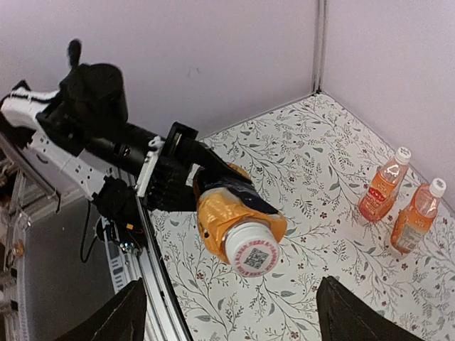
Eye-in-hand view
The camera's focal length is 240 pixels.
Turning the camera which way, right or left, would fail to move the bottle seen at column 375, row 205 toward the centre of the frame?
left
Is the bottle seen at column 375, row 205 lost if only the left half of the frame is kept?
yes
